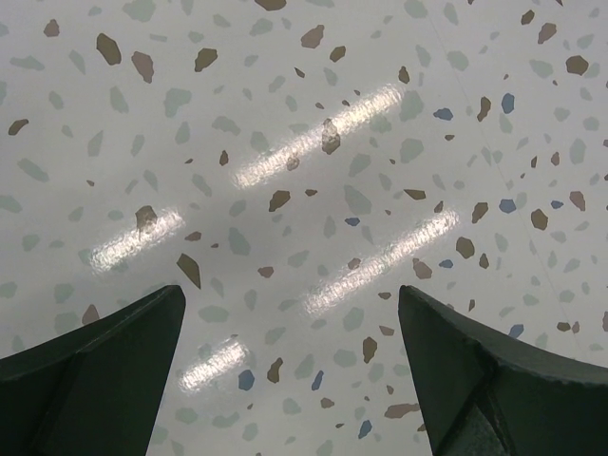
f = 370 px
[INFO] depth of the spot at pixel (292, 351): 28 centimetres
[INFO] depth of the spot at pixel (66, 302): 25 centimetres
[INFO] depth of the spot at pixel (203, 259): 26 centimetres
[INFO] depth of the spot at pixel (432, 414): 11 centimetres
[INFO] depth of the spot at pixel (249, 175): 26 centimetres
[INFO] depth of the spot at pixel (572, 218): 31 centimetres
